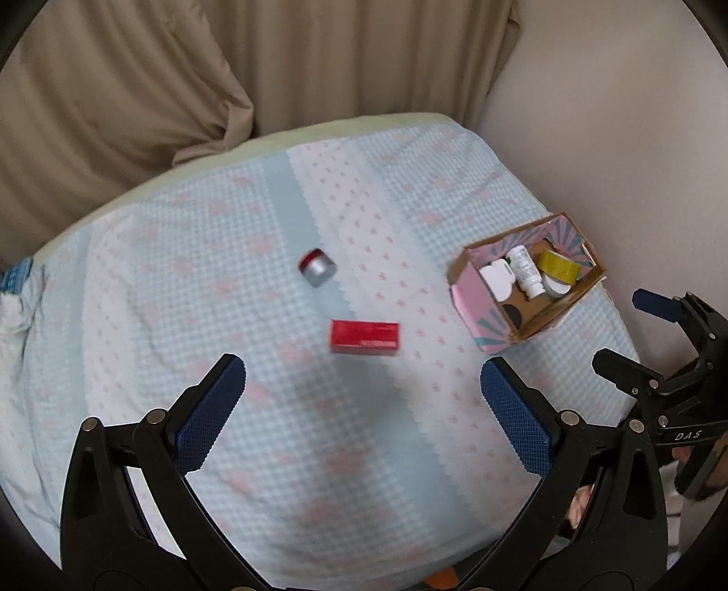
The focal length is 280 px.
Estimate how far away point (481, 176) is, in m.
0.69
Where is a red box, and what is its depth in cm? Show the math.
Position in the image: (350, 335)
Endpoints: (330, 336), (398, 339)
Span in the image = √((398 − 330)² + (339 − 336)²) = 68 px
Actual span ≈ 10.6 cm
Depth = focal length × actual span ÷ span in the image = 280 × 10.6 ÷ 68 = 43.6 cm
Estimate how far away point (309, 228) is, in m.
0.56
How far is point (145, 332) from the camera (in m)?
0.42
